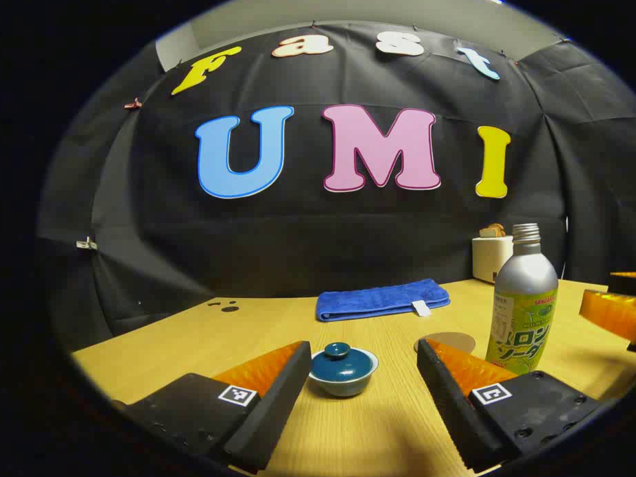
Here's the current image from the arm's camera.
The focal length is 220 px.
The white toaster at pixel (490,256) from the spot at (524,149), distance, in centimetres? -> 53.1
The spot at (279,145) from the folded blue towel at pixel (380,299), distance, in centimetres? -> 56.5
The spot at (368,145) from the teacup at pixel (343,380), distance, in centimetres? -> 63.6
The spot at (510,138) from the spot at (295,223), distance, in centimetres? -> 86.4
The spot at (414,102) from the spot at (247,321), distance, in centimetres? -> 88.9
